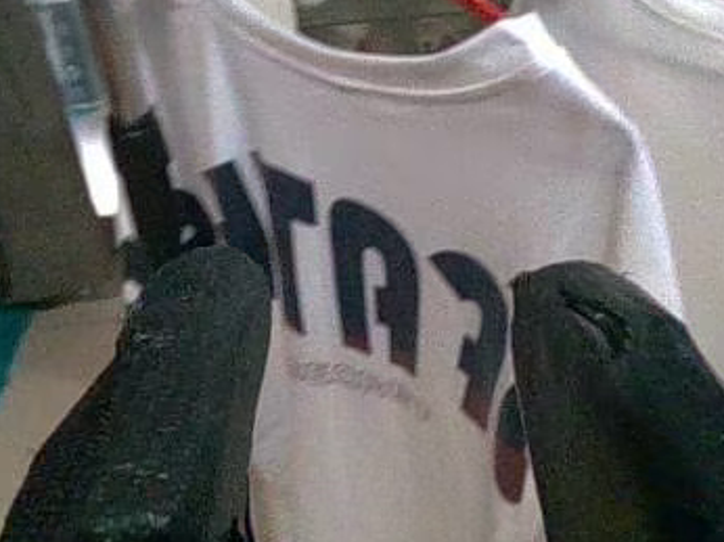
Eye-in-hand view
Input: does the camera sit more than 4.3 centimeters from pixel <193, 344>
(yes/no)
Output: Yes
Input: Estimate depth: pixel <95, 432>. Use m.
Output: 0.067 meters
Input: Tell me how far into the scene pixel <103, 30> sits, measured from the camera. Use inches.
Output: 14.8 inches
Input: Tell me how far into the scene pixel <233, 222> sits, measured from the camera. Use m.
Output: 0.491 meters
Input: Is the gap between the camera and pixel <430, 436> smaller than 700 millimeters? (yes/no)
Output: Yes
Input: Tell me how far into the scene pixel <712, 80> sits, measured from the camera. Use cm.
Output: 41.7 centimeters
